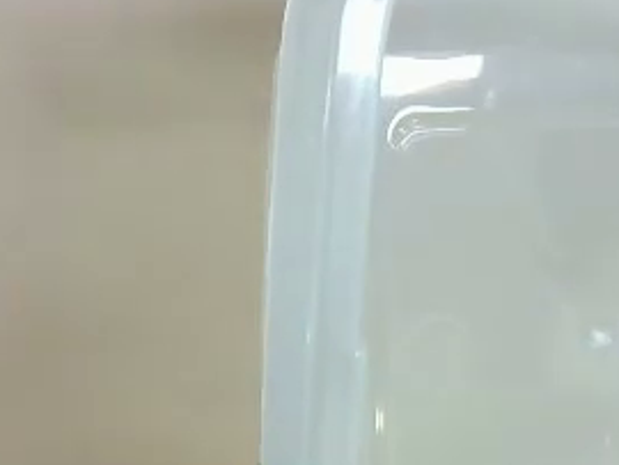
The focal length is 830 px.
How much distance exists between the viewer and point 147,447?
0.370 metres

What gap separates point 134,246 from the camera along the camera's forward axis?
354mm

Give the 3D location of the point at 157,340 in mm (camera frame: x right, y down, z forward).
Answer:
(-68, 48, 363)

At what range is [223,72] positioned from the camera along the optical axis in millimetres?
355

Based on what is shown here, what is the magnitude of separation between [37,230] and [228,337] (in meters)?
0.098

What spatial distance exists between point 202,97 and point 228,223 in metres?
0.057

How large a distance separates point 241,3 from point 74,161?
0.325 ft

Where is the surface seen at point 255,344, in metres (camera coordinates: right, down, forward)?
(-0.024, 0.051, 0.376)

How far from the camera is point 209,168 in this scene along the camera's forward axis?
35.9 cm

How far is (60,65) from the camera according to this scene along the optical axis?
33.3cm

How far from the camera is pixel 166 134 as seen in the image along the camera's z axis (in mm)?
351

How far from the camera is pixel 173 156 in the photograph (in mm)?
354

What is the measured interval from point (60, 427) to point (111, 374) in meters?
0.034

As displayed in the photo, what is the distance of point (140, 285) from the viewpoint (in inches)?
14.08

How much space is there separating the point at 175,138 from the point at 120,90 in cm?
3.1

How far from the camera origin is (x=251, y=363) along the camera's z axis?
37.8 centimetres

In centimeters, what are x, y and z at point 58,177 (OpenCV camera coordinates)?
(-10.5, -2.5, 34.0)
